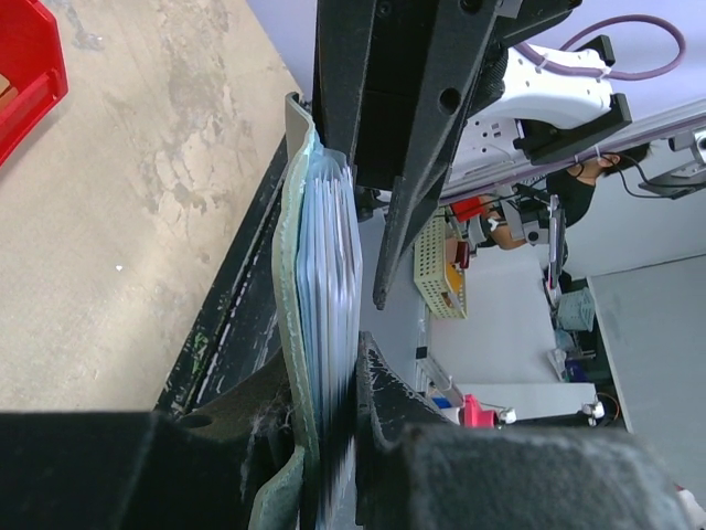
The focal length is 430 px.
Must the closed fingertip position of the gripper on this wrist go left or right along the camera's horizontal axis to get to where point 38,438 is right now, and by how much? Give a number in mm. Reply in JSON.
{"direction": "left", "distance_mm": 16}

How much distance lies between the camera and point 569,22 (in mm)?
674

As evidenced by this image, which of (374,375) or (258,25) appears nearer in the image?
(374,375)

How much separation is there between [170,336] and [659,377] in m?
3.159

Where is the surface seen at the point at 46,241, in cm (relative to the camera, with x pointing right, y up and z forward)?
(-25.2, 2.2, 34.3)

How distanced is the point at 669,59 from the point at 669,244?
2.818m

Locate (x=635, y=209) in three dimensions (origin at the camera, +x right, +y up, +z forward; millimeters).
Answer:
(1827, 392, 2798)

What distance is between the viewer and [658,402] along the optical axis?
8.585 ft

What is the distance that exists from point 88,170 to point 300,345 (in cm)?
39.6

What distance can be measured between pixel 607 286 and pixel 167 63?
345.2cm

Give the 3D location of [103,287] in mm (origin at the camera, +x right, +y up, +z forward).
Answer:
(-225, -17, 375)

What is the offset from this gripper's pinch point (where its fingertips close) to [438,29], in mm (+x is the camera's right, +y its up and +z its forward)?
(36, 109, 2)

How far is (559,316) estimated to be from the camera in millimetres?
3049

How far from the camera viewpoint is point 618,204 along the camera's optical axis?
279.5 cm

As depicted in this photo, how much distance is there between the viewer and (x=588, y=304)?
3.055 metres

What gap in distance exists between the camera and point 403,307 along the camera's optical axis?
972 millimetres

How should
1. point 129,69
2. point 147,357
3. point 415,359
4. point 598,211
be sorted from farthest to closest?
point 598,211
point 415,359
point 129,69
point 147,357

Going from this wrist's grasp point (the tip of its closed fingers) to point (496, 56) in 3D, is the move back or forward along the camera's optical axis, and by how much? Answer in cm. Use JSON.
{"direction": "forward", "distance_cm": 13.2}

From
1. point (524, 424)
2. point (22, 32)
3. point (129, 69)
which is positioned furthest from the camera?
point (524, 424)

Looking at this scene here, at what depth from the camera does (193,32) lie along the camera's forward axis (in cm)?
56.4

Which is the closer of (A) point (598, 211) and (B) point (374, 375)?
(B) point (374, 375)

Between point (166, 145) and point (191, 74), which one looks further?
point (191, 74)

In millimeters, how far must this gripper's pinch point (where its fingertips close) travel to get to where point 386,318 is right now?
734

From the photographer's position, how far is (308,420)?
89 millimetres

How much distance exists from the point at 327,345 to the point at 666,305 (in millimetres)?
3582

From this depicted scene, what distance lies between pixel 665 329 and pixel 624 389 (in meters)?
0.518

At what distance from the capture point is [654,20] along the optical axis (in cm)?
65.9
